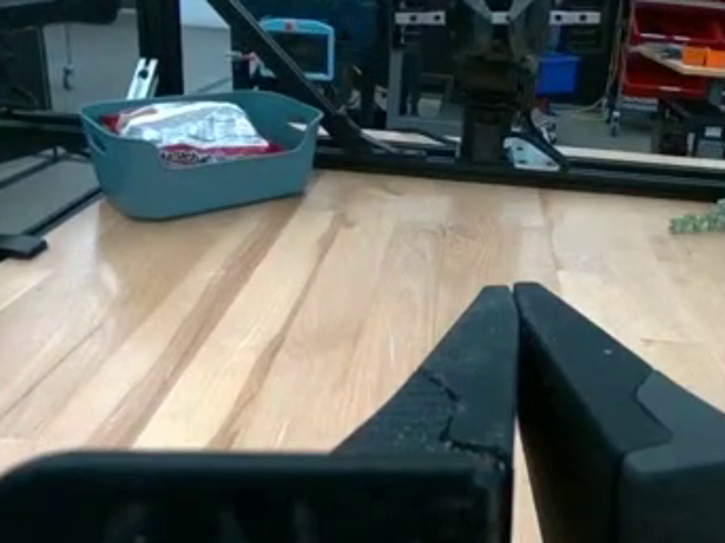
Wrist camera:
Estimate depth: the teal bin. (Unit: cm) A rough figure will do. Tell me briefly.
59 cm.
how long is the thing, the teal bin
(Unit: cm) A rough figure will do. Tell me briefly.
That's around 19 cm.
